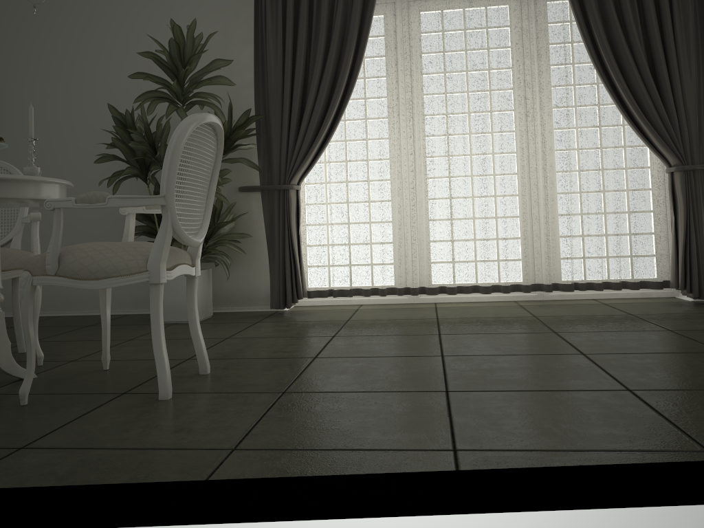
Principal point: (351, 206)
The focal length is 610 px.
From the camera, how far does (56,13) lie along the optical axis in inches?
198

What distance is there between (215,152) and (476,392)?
1416 millimetres

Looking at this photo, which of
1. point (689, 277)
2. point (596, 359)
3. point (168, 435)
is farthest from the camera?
point (689, 277)

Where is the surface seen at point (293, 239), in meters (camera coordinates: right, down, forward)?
(-0.42, 0.24, 4.38)

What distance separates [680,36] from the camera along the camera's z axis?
4204 millimetres

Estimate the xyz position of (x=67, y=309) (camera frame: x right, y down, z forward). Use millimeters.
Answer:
(-2304, 836, 4919)

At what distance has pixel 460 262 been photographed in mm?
4527

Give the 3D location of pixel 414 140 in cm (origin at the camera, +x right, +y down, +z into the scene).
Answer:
(47, -50, 455)

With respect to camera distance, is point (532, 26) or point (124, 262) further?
point (532, 26)

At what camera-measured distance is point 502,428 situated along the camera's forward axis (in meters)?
1.71

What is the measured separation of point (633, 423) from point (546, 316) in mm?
2177

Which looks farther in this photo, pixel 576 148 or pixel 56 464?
pixel 576 148

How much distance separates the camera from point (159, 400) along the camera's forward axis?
2.16m

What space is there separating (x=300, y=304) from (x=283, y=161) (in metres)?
1.23

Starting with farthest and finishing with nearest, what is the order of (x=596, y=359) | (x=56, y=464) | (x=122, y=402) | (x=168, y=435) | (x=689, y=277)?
(x=689, y=277) > (x=596, y=359) > (x=122, y=402) > (x=168, y=435) > (x=56, y=464)

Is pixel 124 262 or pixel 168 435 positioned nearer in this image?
pixel 168 435

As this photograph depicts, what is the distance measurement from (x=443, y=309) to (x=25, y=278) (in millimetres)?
2944

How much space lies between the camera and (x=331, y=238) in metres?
4.68

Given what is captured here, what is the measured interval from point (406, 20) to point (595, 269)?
7.54ft

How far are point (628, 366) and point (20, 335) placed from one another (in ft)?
9.80

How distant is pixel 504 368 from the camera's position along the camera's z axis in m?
2.45

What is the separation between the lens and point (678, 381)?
216 centimetres

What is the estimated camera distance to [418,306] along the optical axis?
4.60m
